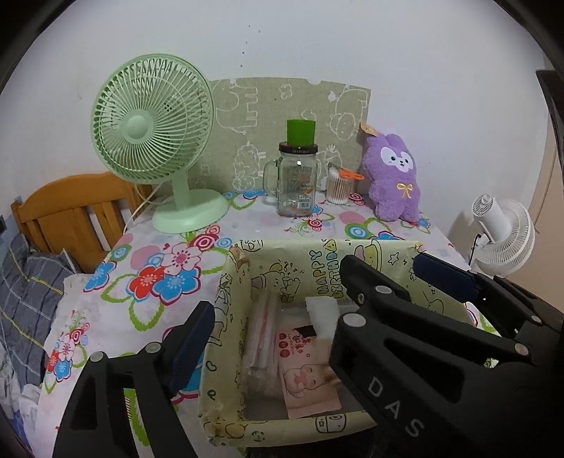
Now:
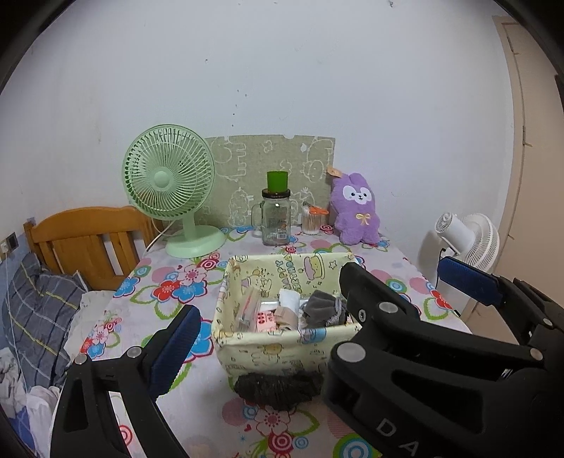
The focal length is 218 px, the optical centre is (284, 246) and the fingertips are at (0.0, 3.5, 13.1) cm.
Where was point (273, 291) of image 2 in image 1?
[300, 295]
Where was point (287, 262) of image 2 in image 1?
[329, 253]
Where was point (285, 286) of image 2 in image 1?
[320, 288]
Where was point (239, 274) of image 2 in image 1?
[248, 271]
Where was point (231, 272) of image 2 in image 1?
[234, 272]
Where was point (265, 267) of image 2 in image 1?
[292, 260]
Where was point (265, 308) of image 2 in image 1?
[289, 323]
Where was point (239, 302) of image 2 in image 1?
[248, 315]
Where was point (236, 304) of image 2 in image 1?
[243, 322]
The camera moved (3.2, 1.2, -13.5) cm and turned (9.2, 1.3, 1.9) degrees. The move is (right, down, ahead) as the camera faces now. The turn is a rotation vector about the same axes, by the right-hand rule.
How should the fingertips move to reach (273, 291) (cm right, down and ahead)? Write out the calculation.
In image 1: (300, 295)
Lens distortion: small
With the camera's turn undone = (300, 295) rotated by (-9.2, -1.3, -1.9) degrees = (298, 333)
Disparity in y = 333 - 291 = 42 px
Pixels from centre = 333 - 246 = 87 px
Depth = (focal length × move down - pixels from centre × move ahead) / disparity = (218 × 1.2 - 87 × (-13.5)) / 42 = (261.6 - (-1174.5)) / 42 = 1436.1 / 42 = 34.2 cm
Right of the camera ≈ -1.7 cm
Down from the camera ≈ 7.2 cm
From the fingertips = (right, down, depth) - fingertips = (-1.7, 7.2, 34.2) - (0.0, 3.5, 13.1) = (-1.7, 3.7, 21.1) cm
Between the fingers? no
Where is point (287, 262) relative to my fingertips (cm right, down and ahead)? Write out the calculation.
In image 1: (329, 253)
Lens distortion: small
With the camera's turn undone = (329, 253) rotated by (-9.2, -1.3, -1.9) degrees = (325, 287)
Disparity in x = 325 - 287 = 38 px
Pixels from centre = 325 - 284 = 41 px
Depth = (focal length × move right - pixels from centre × move ahead) / disparity = (218 × 3.2 - 41 × (-13.5)) / 38 = (697.6 - (-553.5)) / 38 = 1251.1 / 38 = 32.9 cm
Right of the camera = (x - centre x) × depth / focal length = (287 - 284) × 32.9 / 218 = 0.5 cm
Down from the camera = (y - centre y) × depth / focal length = (262 - 246) × 32.9 / 218 = 2.4 cm
From the fingertips = (right, down, depth) - fingertips = (0.5, 2.4, 32.9) - (0.0, 3.5, 13.1) = (0.5, -1.1, 19.8) cm
Between the fingers? no
